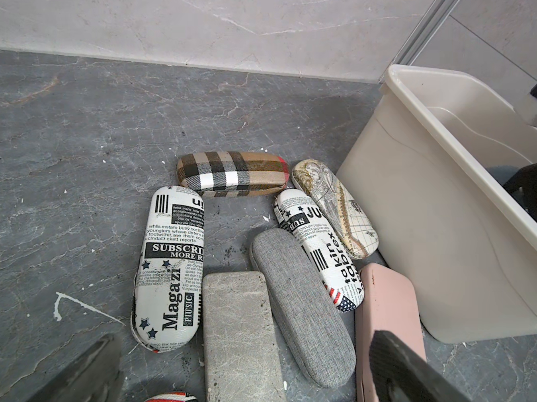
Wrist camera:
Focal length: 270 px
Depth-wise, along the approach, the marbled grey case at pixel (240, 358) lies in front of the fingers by 0.089 m.
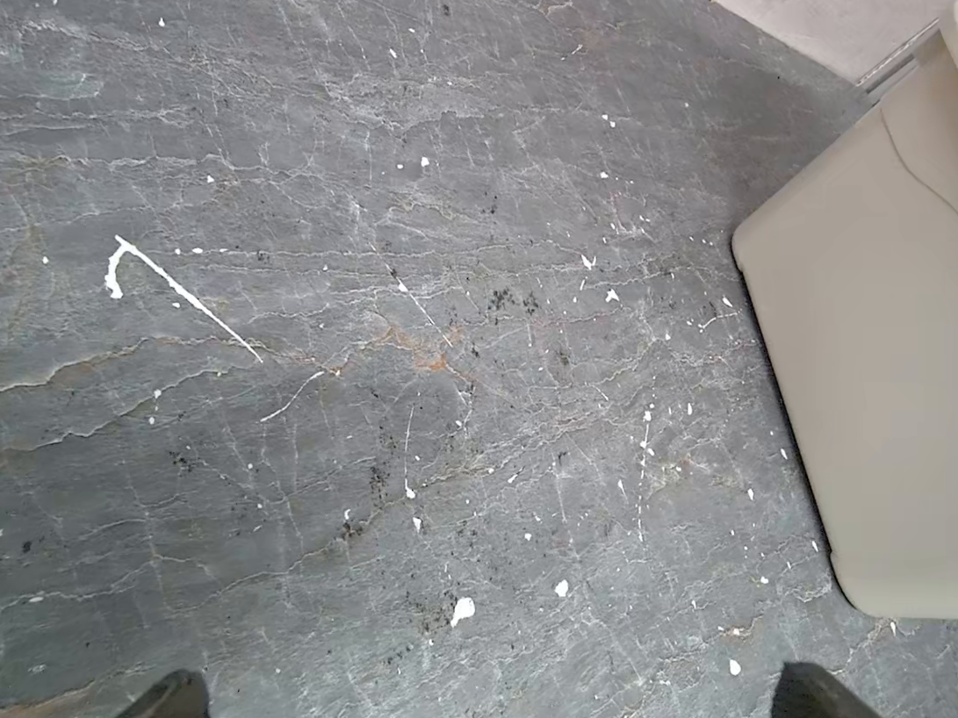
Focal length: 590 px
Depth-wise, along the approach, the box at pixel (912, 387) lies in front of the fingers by 0.229 m.
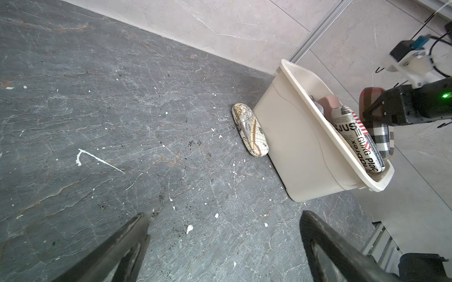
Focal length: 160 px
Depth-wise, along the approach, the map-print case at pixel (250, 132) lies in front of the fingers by 0.301 m.
